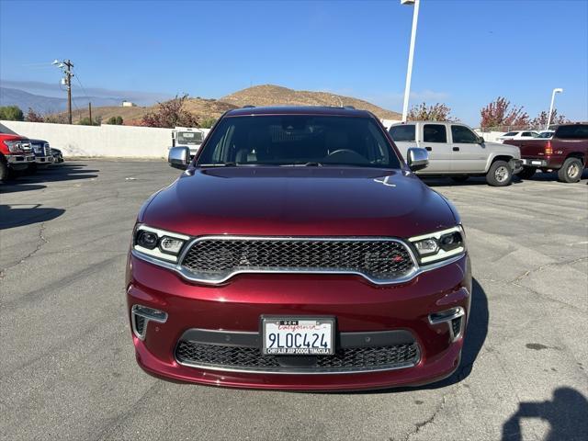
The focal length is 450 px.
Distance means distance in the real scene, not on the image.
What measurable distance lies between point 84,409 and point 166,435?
57cm

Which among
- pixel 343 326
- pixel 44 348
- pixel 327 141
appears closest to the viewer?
pixel 343 326

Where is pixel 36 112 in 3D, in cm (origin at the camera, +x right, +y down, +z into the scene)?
(-2910, -1219, 5112)

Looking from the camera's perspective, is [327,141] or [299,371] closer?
[299,371]

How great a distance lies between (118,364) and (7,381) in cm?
64

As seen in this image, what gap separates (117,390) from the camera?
275cm

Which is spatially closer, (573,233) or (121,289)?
(121,289)

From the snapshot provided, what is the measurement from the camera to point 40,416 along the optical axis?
2.50m

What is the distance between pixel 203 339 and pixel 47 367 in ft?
4.84

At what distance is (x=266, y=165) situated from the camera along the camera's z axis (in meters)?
3.50

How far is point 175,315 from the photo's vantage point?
222cm

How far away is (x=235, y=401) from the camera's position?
8.73ft

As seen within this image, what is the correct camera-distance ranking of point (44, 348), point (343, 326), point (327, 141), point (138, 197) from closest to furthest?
point (343, 326) < point (44, 348) < point (327, 141) < point (138, 197)

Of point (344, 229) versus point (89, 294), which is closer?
point (344, 229)

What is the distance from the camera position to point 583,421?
2.49m

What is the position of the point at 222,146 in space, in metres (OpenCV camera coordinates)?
(-0.61, -0.63, 3.88)

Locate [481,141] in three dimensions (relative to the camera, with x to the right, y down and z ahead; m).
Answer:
(5.71, -2.42, 13.77)

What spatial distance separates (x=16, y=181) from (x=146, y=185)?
4.41m

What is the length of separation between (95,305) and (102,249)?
6.74ft

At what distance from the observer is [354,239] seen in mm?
2225

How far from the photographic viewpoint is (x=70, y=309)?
3939 millimetres

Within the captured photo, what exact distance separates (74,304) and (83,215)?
16.1ft

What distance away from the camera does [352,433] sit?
7.88 feet
